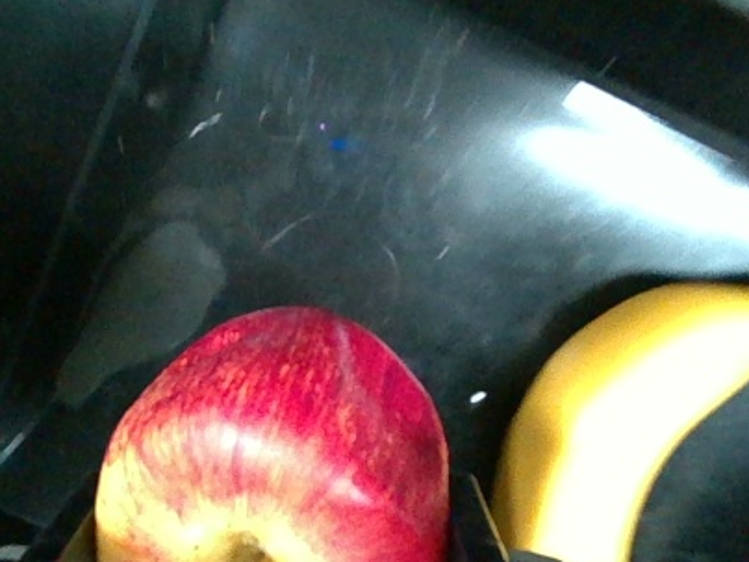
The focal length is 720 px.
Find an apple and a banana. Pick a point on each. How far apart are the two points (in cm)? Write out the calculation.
Apple: at (273, 498), depth ~ 11.1 cm
Banana: at (610, 405), depth ~ 20.2 cm
Gap in the image plane ~ 8.9 cm
Depth gap = 20.2 - 11.1 = 9.1 cm
Distance = sqrt(gap in the image plane**2 + depth gap**2) = sqrt(8.9**2 + 9.1**2) = 12.7 cm
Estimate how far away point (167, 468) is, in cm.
11.6
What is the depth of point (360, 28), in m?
0.221
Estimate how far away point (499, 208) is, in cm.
22.9
